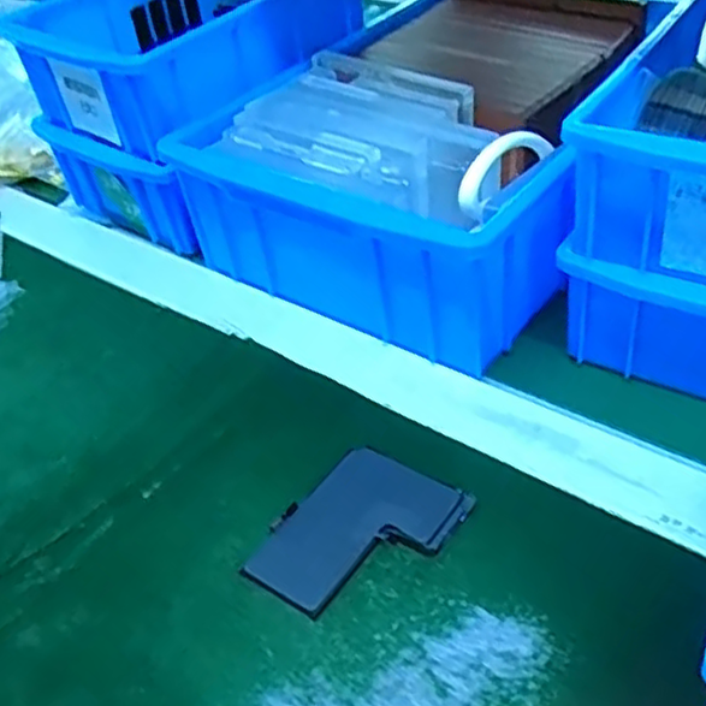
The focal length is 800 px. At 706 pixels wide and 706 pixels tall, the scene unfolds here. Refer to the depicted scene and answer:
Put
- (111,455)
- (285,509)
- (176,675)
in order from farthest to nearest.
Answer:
(111,455), (285,509), (176,675)

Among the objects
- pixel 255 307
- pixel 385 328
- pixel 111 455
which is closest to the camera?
pixel 111 455

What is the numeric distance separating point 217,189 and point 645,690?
0.308 m

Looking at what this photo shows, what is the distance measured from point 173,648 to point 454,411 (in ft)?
0.515

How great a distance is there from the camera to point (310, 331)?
431 mm

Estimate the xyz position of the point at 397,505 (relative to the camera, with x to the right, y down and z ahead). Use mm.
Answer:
(18, 62, 325)

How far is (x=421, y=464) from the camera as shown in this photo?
341mm

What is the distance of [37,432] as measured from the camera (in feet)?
1.281

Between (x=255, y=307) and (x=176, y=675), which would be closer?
(x=176, y=675)

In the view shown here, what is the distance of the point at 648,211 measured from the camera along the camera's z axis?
312 mm

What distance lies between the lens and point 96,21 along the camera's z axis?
1.750 ft

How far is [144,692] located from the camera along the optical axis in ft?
0.920

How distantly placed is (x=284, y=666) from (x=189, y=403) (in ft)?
0.483

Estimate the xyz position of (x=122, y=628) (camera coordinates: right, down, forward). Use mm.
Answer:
(-86, 103, 300)

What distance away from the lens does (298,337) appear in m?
0.427

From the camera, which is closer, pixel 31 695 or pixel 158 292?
pixel 31 695

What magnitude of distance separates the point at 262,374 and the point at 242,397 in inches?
0.75

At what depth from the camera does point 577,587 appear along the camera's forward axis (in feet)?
0.962

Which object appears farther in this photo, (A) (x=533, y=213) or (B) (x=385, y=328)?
(B) (x=385, y=328)

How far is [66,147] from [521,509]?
367 millimetres

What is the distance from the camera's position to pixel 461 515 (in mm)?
320

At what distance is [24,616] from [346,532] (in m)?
0.128

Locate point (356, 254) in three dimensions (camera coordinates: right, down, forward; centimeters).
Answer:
(0.2, -4.6, 37.9)
